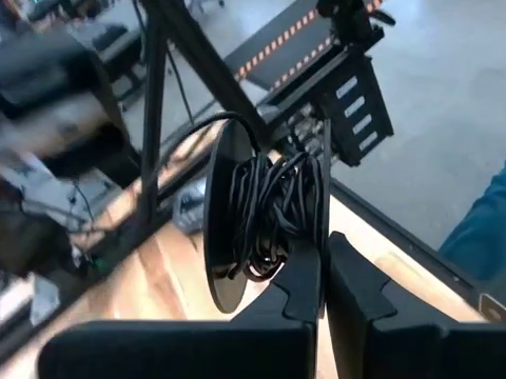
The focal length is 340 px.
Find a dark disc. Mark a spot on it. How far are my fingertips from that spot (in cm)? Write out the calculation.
Where the fingertips would meet: pixel (324, 252), depth ~ 11.0 cm
Dark disc: pixel (232, 152), depth ~ 13.4 cm
Ahead = object depth - fingertip depth = 13.4 - 11.0 = 2.4 cm
Right of the fingertips ~ -3.4 cm
Down from the fingertips ~ -3.5 cm
Straight-line distance = sqrt(ahead**2 + right**2 + down**2) = sqrt(2.4**2 + (-3.4)**2 + (-3.5)**2) = 5.4 cm
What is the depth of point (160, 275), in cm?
47.7
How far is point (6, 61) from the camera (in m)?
0.11
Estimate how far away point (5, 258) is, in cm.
42.8
